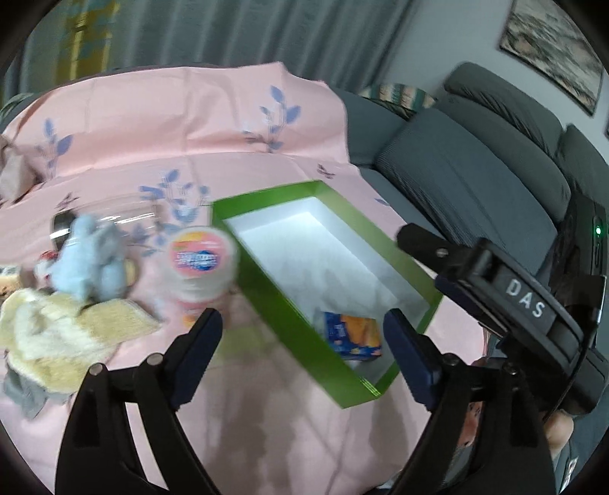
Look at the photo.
What's the camera's distance to the green box at pixel 304,331?
[A] 11.2 in
[B] 7.8 in
[C] 3.8 in
[D] 5.4 in
-> B
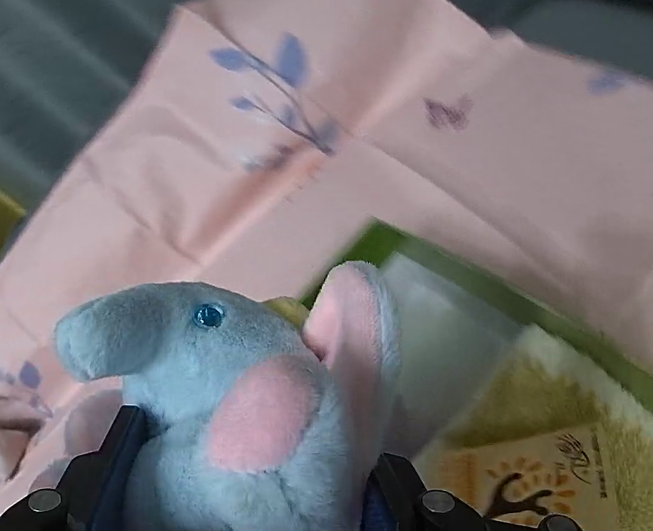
What's the camera's distance to the cream fluffy plush at pixel 594,416?
[A] 5.7 in
[B] 59.3 in
[C] 27.1 in
[D] 12.4 in
-> A
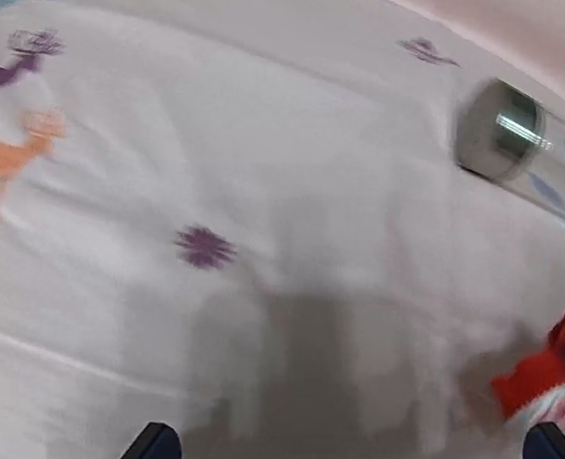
What's the camera's distance to the pink sheet at pixel 145,339?
[A] 6.3 in
[B] 12.1 in
-> A
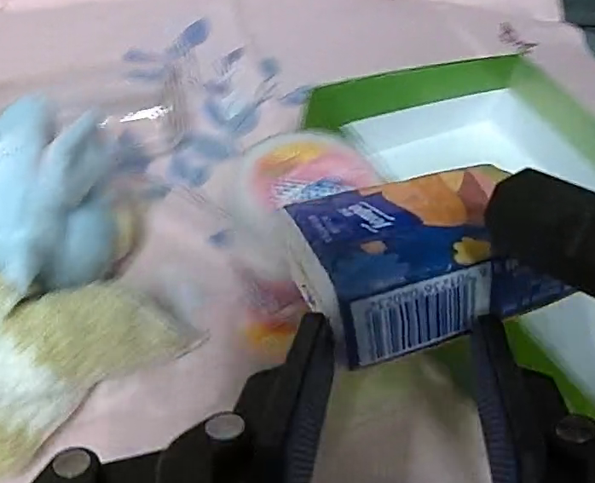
What's the camera's distance to the pink-lidded tub at pixel 299,169?
[A] 17.6 in
[B] 84.7 in
[C] 8.0 in
[D] 38.6 in
-> C
